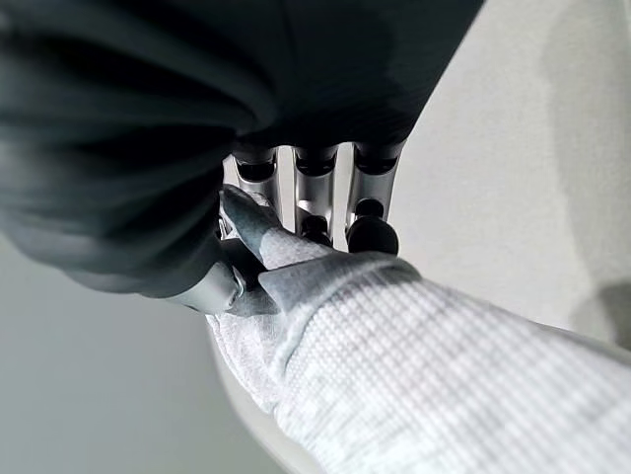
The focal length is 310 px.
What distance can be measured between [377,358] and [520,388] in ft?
0.088

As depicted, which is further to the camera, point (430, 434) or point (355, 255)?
point (355, 255)

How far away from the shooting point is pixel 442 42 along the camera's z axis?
6.6cm

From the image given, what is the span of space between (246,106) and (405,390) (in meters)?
0.068

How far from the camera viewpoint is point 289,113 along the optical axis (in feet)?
0.254

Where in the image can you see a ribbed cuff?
[394,346]

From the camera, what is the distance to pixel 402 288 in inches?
2.93

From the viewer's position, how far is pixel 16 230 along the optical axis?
61 mm

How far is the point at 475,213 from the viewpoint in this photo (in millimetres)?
427

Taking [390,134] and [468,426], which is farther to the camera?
[390,134]

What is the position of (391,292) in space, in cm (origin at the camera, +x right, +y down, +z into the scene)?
(2.2, 1.0, 7.4)

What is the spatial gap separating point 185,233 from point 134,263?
0.012m

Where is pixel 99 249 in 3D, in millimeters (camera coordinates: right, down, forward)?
(-39, -1, 61)

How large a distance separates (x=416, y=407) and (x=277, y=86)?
0.241ft

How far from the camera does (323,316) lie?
0.082m

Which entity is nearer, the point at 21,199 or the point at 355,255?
the point at 21,199

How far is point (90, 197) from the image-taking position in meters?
0.053

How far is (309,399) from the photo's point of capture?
8.8cm
